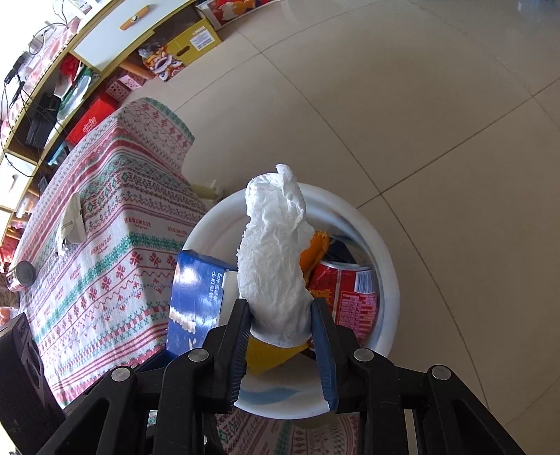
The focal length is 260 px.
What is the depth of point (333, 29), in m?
0.620
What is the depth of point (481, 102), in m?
0.441
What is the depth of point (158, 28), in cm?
70.1
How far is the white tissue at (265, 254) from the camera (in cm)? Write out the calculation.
Real size ~ 2.6 cm
Endpoints: (237, 254), (299, 256)
Size in the image = sqrt((299 - 237)**2 + (256 - 254)**2) = 62 px
Distance from the camera = focal length * real size / size in the image = 260 * 2.6 / 62 = 10.9 cm
